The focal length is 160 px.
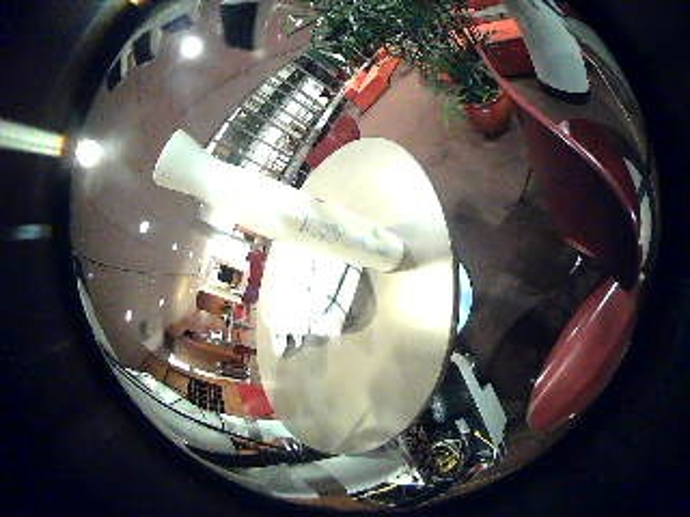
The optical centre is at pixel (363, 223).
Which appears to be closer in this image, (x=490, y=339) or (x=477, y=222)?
(x=490, y=339)

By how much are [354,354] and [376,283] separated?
101 mm

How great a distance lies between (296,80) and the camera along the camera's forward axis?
13.354 ft

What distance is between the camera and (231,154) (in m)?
3.671

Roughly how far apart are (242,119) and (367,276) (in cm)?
557.6

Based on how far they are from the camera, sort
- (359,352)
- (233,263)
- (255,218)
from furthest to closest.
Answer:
(233,263) → (359,352) → (255,218)

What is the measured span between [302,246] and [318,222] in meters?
0.026

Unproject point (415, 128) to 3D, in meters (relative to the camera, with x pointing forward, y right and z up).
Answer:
(1.592, 0.521, 0.962)

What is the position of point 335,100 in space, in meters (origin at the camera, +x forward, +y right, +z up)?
(3.886, -0.881, 3.256)

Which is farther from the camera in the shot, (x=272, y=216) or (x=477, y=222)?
(x=477, y=222)

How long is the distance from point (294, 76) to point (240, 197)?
6.413 meters

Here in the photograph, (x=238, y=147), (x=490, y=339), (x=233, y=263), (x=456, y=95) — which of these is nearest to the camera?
(x=490, y=339)

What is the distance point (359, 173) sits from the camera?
35.0cm

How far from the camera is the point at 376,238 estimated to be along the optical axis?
0.160m

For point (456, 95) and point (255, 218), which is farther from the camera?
point (456, 95)

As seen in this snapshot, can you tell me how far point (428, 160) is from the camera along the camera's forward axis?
4.193 feet

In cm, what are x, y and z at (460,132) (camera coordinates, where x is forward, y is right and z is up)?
(111.8, 75.9, 68.7)

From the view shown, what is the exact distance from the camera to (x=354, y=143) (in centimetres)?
45.5

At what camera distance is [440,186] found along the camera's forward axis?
1093 mm

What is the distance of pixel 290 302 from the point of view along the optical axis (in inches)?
11.88

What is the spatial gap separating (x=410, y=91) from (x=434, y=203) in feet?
8.864

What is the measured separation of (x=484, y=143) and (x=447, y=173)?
35.4cm

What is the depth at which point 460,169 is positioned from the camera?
1.018 meters
